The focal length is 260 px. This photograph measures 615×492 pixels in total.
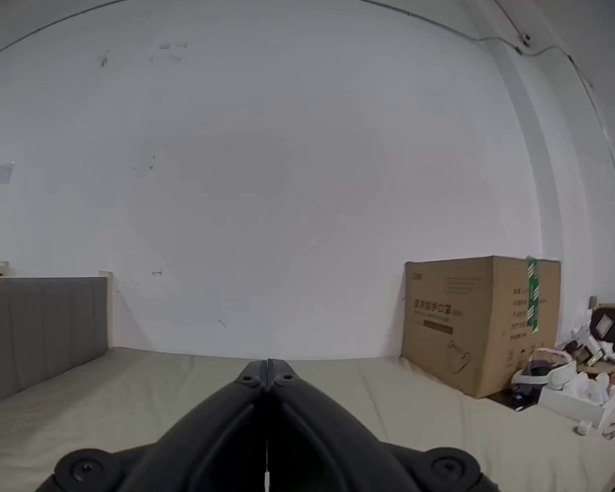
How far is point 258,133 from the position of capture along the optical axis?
1.293m

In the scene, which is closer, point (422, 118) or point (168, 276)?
point (168, 276)

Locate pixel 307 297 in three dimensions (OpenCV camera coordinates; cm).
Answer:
(0.1, 24.5, 125.0)

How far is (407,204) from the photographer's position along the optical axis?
140.2 cm

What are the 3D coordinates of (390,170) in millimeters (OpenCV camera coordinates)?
(471, -418, 1407)

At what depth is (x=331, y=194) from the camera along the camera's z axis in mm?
1327

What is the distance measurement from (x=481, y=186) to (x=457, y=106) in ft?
2.013

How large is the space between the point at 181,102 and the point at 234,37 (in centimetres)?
62.6

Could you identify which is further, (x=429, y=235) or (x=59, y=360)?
(x=429, y=235)

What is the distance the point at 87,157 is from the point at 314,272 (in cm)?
144.6

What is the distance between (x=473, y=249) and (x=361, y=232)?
2.567ft

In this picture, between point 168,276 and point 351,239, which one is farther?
point 351,239

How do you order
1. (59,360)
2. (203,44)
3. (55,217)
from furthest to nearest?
(203,44) → (55,217) → (59,360)

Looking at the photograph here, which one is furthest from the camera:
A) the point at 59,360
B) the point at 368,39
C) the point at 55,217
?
the point at 368,39

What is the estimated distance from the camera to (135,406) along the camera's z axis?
1.803 feet

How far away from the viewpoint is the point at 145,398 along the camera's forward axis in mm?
606

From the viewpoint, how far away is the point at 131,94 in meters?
1.183

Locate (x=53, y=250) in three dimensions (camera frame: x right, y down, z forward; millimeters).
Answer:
(-1411, 15, 1000)

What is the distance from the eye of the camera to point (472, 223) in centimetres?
147.9

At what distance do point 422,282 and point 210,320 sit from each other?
1033 millimetres

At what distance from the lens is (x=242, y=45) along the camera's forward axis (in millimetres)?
1346

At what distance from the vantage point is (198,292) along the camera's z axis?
1.156 metres

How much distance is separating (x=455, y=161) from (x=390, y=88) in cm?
62.0
